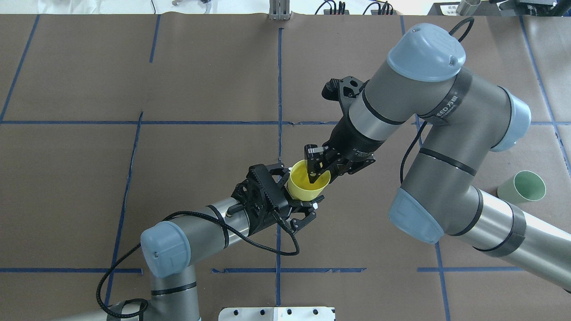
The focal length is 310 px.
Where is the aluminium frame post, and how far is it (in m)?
(279, 10), 0.990 m
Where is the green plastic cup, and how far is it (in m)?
(527, 185), 0.801 m
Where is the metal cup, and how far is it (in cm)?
(465, 7), 108.3 cm
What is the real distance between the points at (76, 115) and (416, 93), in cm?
92.2
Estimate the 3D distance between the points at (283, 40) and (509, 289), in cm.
91.6
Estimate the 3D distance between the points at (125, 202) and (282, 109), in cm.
49.4
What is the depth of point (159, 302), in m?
0.509
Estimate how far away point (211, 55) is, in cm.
97.9
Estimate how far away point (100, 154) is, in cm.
86.0
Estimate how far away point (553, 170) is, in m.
0.856
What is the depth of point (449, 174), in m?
0.387
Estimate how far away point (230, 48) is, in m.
0.987
